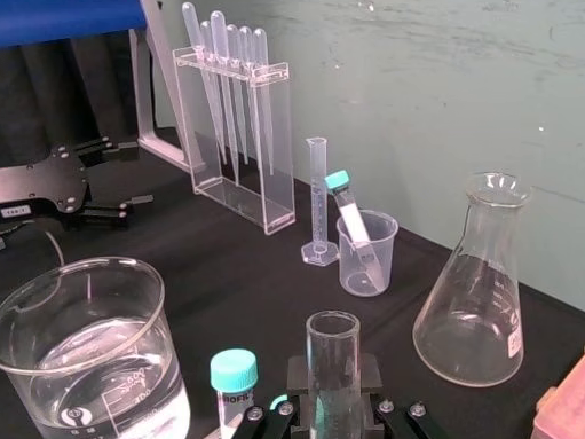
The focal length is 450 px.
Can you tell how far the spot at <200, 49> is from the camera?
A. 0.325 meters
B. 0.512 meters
B
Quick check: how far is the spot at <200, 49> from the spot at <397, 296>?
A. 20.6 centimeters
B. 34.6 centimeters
B
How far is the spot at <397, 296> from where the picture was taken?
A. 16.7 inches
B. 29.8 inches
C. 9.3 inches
A
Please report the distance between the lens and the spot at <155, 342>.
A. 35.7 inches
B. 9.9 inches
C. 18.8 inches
B
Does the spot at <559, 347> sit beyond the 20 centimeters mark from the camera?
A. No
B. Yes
B
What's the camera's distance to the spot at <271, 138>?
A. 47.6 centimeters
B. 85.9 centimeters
A
